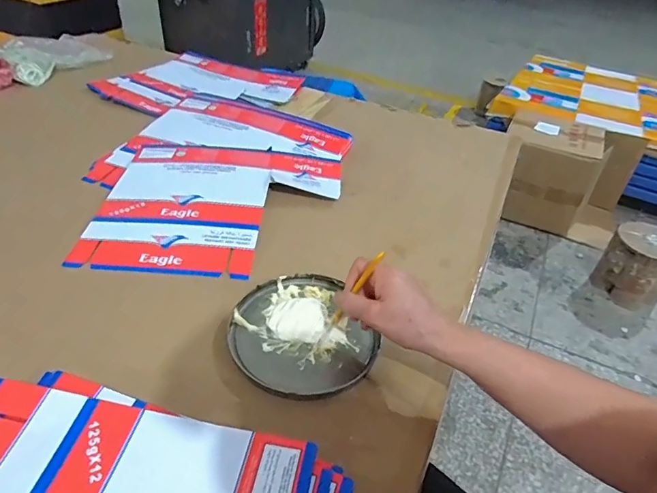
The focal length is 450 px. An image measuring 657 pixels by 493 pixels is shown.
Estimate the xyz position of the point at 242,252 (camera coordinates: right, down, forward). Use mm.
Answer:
(-114, 9, 598)

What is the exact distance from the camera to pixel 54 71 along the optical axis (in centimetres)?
100.6

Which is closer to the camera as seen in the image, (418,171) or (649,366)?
(418,171)

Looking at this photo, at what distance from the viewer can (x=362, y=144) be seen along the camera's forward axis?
82.2cm

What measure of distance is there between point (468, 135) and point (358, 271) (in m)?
0.57

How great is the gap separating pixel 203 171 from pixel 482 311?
118.2 centimetres

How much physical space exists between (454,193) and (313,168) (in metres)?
0.24

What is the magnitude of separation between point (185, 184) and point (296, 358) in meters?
0.35

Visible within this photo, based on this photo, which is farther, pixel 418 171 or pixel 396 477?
pixel 418 171

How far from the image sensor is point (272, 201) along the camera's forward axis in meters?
0.68

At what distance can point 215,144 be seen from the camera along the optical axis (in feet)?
2.57

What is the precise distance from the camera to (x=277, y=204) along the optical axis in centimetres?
68.2

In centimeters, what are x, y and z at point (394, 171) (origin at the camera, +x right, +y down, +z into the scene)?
(11.4, -13.0, 77.7)

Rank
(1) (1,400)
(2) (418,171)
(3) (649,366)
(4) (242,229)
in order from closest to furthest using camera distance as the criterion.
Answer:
(1) (1,400) → (4) (242,229) → (2) (418,171) → (3) (649,366)

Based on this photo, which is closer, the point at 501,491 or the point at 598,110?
the point at 501,491

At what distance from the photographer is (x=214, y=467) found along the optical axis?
0.35m

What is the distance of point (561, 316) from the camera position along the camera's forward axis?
1.57 m

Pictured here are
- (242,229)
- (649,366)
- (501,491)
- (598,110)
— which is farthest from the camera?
(598,110)

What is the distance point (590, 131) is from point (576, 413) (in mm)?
1965

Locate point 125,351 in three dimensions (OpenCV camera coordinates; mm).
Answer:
(-211, 109, 464)

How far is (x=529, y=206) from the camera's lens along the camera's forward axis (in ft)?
6.27

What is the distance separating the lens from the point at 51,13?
1893 millimetres

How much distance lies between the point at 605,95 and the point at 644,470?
8.504ft
